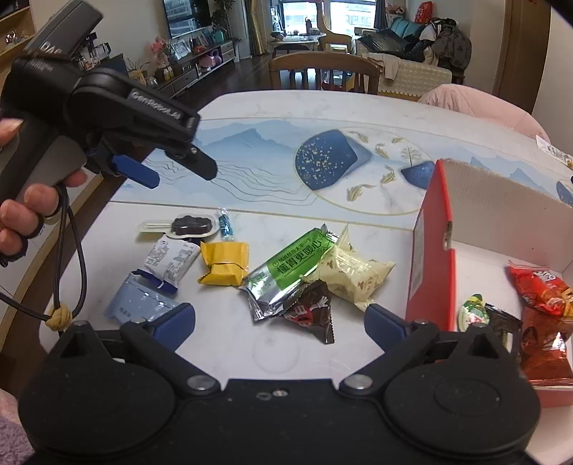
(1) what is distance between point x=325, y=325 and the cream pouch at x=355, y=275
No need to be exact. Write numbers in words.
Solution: Five centimetres
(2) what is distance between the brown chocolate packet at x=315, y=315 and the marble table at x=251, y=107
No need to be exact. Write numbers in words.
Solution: Fifty-three centimetres
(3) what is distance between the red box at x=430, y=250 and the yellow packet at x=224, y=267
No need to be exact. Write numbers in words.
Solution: Twenty centimetres
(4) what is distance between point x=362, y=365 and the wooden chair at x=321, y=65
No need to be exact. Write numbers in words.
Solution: One hundred seven centimetres
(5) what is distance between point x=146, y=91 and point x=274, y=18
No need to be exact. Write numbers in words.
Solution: Five hundred eleven centimetres
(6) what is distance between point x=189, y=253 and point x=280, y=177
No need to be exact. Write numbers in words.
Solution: Eighteen centimetres
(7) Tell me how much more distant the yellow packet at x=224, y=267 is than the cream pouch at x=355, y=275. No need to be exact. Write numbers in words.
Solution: Five centimetres
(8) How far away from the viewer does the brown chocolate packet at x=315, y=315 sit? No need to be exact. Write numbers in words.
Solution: Twenty-three centimetres
